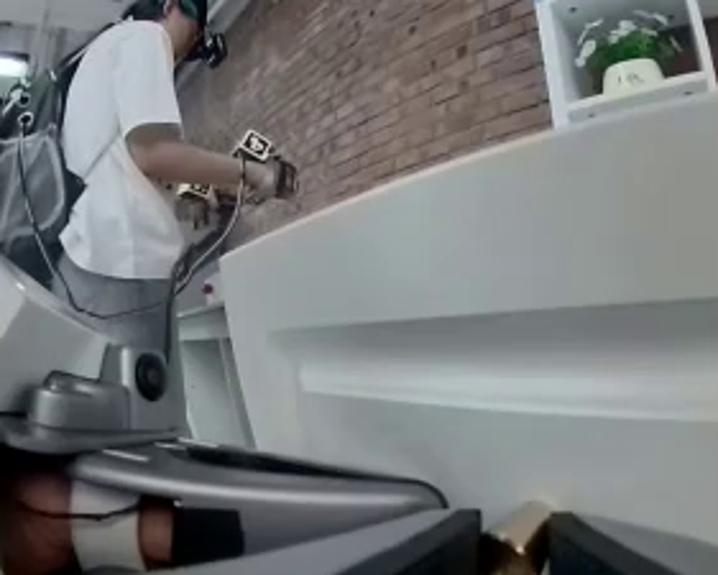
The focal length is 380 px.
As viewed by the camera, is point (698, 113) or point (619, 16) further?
point (619, 16)

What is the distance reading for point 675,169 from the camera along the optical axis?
69 mm

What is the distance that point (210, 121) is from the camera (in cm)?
260.0

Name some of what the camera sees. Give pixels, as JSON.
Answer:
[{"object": "person", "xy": [141, 149]}]

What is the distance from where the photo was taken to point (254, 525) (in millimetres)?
99

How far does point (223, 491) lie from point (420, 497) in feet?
0.187

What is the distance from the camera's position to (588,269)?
88 mm

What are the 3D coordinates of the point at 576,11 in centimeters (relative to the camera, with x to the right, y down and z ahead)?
(38.5, -58.1, 60.9)

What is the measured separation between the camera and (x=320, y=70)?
166.5 centimetres

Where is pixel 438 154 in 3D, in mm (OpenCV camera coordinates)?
(237, -436, 1220)

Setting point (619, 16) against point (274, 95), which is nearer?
point (619, 16)

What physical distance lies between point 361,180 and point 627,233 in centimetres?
147.7

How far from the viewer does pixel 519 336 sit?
0.090 meters

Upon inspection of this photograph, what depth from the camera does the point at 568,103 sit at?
0.612m

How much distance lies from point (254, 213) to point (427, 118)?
47.79 inches

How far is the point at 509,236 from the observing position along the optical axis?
3.99 inches

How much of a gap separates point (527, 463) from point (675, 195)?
86mm

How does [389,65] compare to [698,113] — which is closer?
[698,113]
